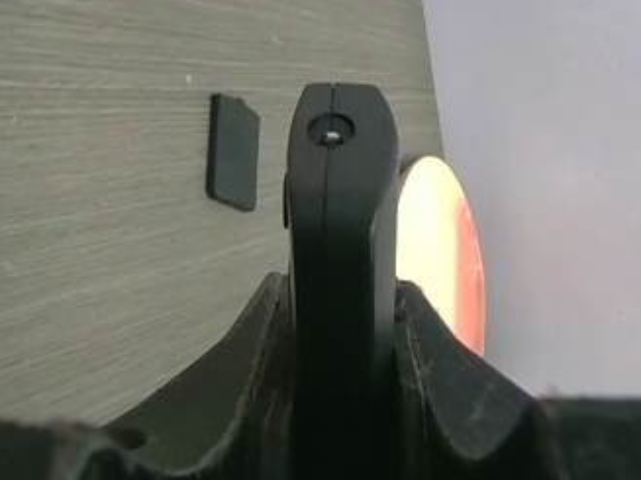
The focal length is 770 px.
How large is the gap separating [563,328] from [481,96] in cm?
23.7

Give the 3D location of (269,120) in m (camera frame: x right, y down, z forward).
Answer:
(-0.029, -0.070, 0.449)

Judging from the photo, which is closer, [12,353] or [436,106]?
[12,353]

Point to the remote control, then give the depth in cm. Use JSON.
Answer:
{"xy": [342, 218], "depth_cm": 9.3}

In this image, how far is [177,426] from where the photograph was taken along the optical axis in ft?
0.260

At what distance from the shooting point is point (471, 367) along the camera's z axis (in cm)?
9.7

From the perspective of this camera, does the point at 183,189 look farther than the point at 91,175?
Yes

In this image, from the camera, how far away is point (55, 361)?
300 mm

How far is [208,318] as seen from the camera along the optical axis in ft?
1.260

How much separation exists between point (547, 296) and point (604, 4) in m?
0.277

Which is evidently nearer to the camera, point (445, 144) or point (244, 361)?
point (244, 361)

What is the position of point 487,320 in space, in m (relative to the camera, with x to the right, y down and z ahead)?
(0.168, 0.080, 0.770)

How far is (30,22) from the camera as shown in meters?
0.302

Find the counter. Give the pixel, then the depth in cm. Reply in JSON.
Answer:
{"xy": [24, 218], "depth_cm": 29.2}

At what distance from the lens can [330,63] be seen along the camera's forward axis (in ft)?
1.727

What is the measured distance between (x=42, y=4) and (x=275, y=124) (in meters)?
0.173

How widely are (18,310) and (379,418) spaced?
0.216 meters

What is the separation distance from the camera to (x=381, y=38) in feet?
2.016

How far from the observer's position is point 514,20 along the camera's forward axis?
27.79 inches
